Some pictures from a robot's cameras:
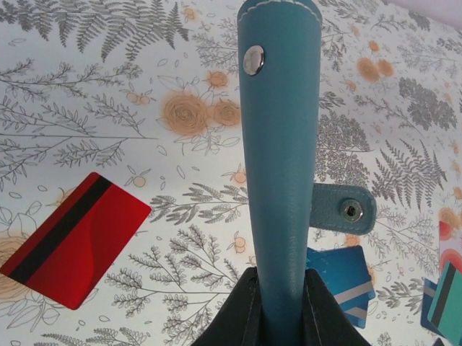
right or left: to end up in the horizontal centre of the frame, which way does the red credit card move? right
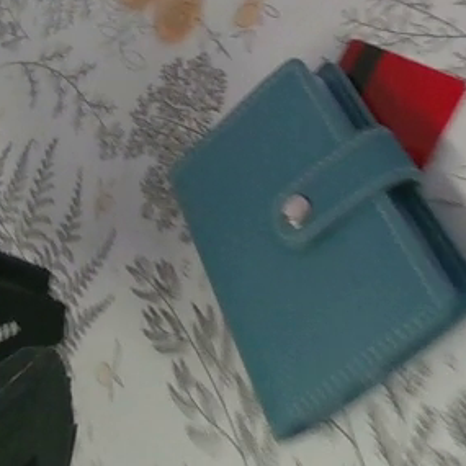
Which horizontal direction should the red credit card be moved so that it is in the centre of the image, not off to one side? left
